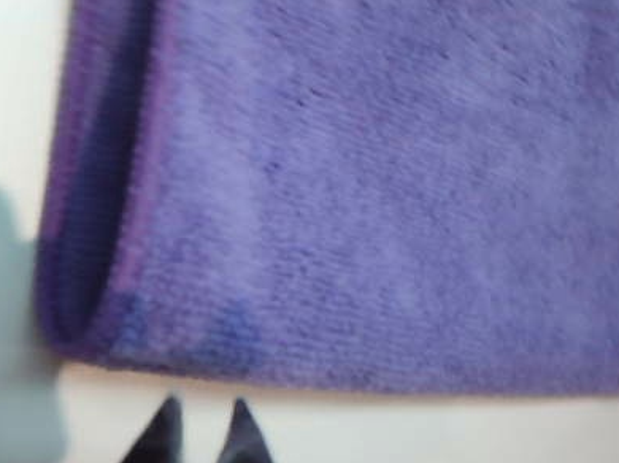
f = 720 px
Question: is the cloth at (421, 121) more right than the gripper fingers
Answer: Yes.

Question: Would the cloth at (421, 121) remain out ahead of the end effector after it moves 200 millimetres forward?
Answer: No.

